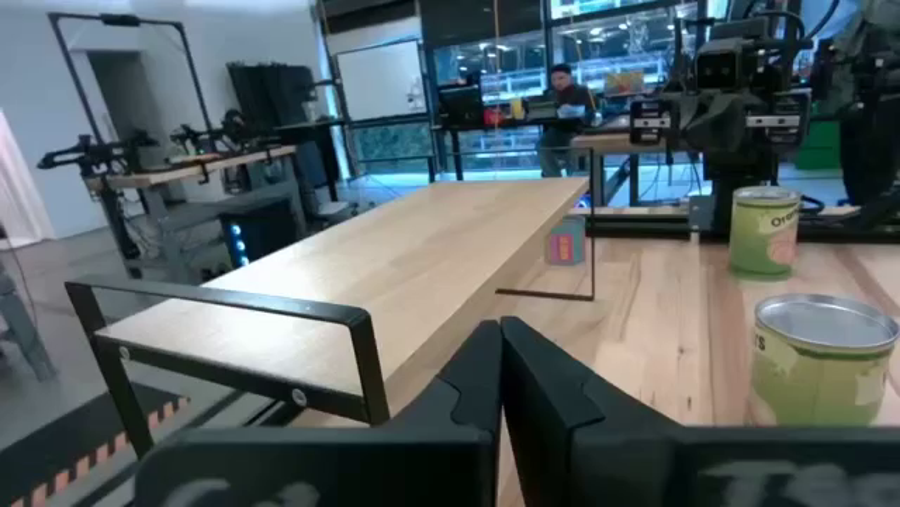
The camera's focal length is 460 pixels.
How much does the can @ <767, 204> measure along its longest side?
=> 10.7 cm
